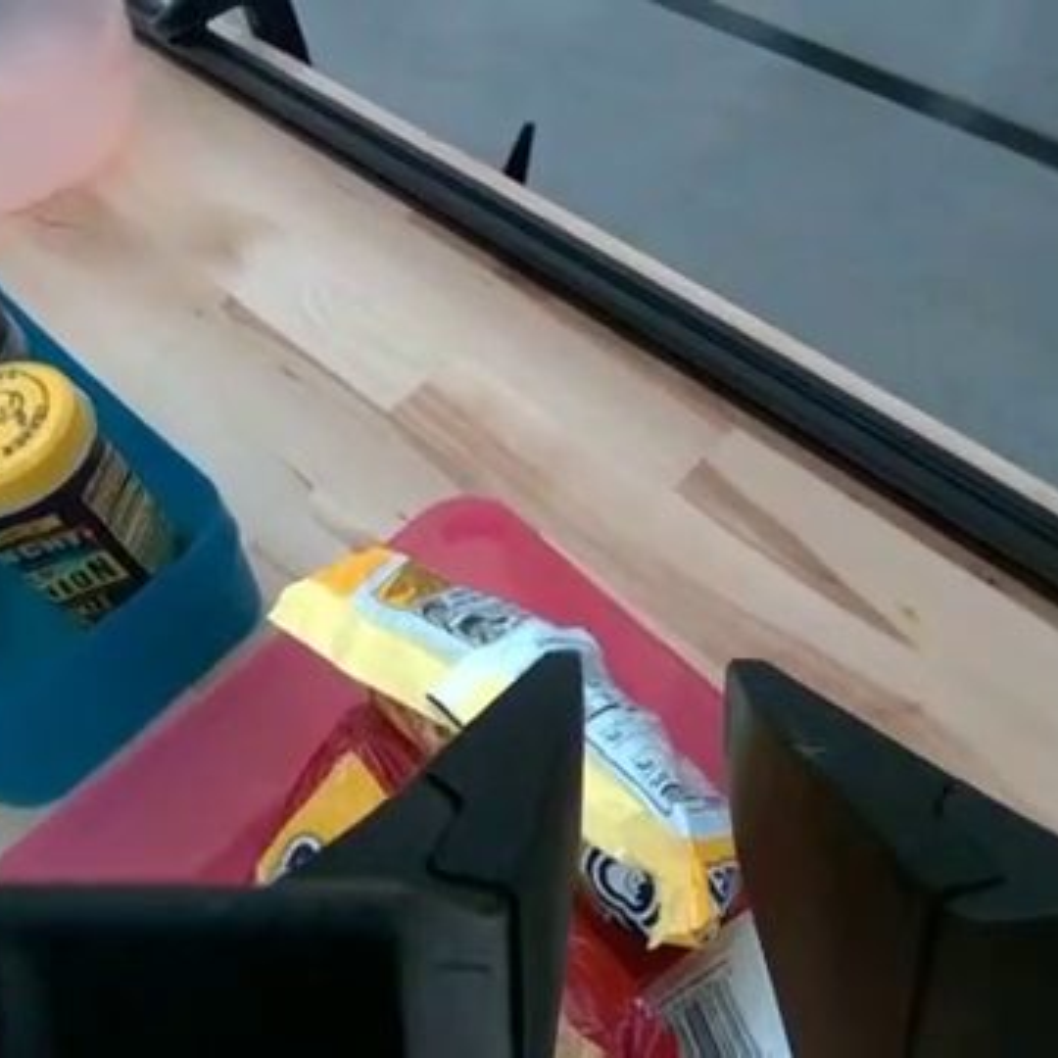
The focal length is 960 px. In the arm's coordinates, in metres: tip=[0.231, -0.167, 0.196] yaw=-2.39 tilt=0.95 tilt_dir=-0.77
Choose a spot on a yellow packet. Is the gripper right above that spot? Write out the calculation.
Yellow packet: at (398, 624)
Spot straight below the gripper: (659, 899)
Error right in the picture ≈ -0.057 m
Error up in the picture ≈ 0.060 m
Picture right, in the arm's axes = (cos(yaw), sin(yaw)) = (cos(-2.39), sin(-2.39)) = (-0.731, -0.683)
Picture up, in the arm's axes = (-sin(yaw), cos(yaw)) = (0.683, -0.731)
Move = error right * picture right + error up * picture up = -0.057 * (-0.731, -0.683) + 0.060 * (0.683, -0.731) = (0.083, -0.005) m
Goal = tip + move = (0.231, -0.167) + (0.083, -0.005) = (0.314, -0.172) m
Distance to move = sqrt(0.083^2 + (-0.005)^2) = 0.083 m
Lined up (within 0.02 m)? 0.083 >= 0.02, so no
